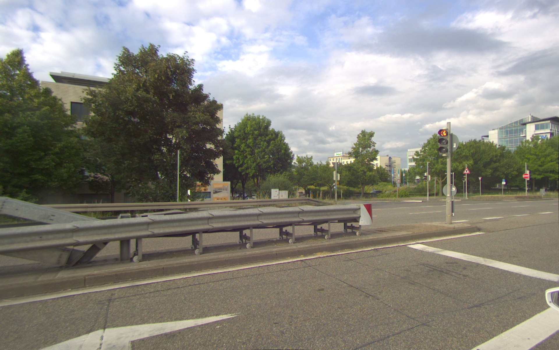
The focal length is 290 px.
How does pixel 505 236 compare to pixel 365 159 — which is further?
pixel 365 159

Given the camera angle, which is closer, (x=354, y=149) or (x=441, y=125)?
(x=441, y=125)

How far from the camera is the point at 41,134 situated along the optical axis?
774 inches

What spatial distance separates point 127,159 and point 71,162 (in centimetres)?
940

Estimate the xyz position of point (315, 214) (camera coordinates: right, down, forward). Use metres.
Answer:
(0.75, 0.80, 6.39)

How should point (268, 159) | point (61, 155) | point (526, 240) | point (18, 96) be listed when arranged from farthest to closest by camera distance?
point (268, 159), point (18, 96), point (61, 155), point (526, 240)

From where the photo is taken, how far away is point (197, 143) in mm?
17561

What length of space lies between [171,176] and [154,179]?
1012mm

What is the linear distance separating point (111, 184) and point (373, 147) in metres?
47.6

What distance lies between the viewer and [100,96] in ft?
45.1

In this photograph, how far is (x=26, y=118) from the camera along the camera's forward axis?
18678 mm

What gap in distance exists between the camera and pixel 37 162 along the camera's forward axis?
1950 cm

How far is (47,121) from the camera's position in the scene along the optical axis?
64.6 ft

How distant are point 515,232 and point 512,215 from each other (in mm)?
5451

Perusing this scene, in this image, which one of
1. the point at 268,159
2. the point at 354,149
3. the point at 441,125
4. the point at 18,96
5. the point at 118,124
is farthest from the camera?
the point at 354,149

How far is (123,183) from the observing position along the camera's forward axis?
26246 mm

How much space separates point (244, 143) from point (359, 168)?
2444cm

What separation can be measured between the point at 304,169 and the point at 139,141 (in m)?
59.4

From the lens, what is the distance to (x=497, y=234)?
8.04 m

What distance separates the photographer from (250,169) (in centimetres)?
4149

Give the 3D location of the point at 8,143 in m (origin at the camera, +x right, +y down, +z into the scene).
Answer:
(-17.26, -2.04, 18.11)

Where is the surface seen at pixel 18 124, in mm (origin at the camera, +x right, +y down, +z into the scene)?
(-17446, -3351, 19024)

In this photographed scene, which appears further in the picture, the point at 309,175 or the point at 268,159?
the point at 309,175
